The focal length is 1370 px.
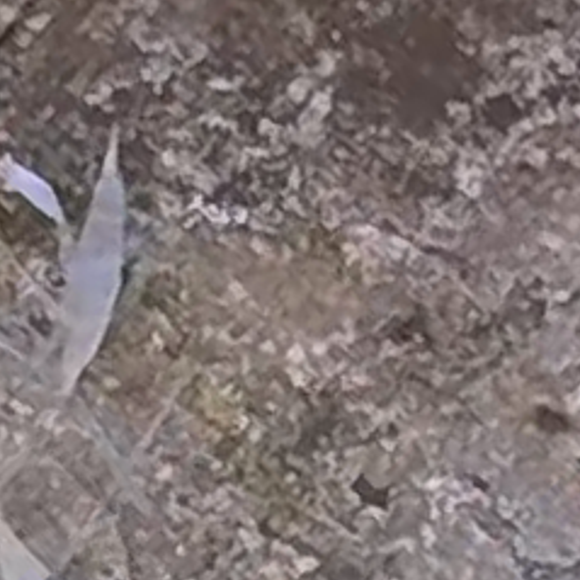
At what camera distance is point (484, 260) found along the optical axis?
1.509 meters

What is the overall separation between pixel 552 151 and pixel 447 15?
22.3 centimetres

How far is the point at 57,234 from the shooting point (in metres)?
1.508

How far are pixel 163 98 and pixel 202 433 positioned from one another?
16.74 inches

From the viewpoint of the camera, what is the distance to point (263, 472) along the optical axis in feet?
4.541

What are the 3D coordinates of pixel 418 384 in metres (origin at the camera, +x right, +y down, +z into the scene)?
(0.133, 0.099, 1.431)

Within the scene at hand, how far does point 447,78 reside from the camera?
1639 mm

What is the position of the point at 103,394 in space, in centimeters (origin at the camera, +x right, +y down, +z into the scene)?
(-19.4, 10.8, 141.0)

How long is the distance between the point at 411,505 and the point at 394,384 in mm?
133

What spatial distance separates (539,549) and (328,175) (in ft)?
1.593

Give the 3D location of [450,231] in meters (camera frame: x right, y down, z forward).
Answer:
(0.173, -0.062, 1.524)

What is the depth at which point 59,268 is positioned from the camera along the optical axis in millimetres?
1485

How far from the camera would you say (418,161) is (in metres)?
1.577

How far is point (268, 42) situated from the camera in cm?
165.9

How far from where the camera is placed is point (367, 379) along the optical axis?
143.1cm

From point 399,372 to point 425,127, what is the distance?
318 millimetres

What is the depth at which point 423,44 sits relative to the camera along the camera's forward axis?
166.5 cm
